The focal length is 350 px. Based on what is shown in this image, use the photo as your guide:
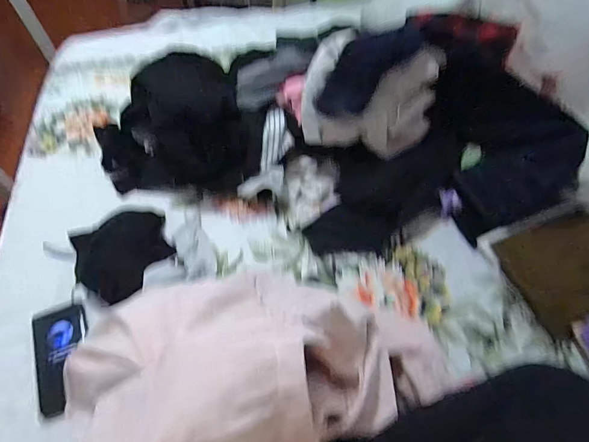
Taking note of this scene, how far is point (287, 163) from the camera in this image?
76.6 centimetres

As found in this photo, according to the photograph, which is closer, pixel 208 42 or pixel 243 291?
pixel 243 291

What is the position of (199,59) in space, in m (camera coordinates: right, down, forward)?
(-0.231, -0.393, 0.847)

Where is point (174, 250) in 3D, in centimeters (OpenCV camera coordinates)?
(-21.8, 5.4, 63.4)

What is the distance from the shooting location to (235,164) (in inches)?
29.02

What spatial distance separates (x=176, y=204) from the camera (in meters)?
0.716

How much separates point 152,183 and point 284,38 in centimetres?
69.2

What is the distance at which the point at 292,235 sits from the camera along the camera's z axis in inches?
27.41

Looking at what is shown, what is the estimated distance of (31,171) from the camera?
0.752m

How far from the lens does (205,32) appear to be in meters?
1.125

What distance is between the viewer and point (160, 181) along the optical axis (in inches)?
29.02

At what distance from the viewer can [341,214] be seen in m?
0.725

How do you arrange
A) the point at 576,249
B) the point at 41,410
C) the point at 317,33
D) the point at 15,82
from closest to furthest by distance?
the point at 41,410 → the point at 576,249 → the point at 317,33 → the point at 15,82

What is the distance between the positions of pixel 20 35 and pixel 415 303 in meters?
2.168

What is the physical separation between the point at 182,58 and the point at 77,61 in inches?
16.38

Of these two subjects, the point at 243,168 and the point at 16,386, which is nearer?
the point at 16,386

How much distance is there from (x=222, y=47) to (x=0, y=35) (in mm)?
1356

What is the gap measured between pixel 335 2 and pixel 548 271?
1.182 m

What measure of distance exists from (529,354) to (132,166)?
82.7 centimetres

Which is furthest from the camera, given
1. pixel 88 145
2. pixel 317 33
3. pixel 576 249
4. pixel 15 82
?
pixel 15 82

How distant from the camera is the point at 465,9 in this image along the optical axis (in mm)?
716

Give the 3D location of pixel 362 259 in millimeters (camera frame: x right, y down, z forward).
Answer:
(131, 75, 669)

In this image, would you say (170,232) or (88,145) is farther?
(88,145)
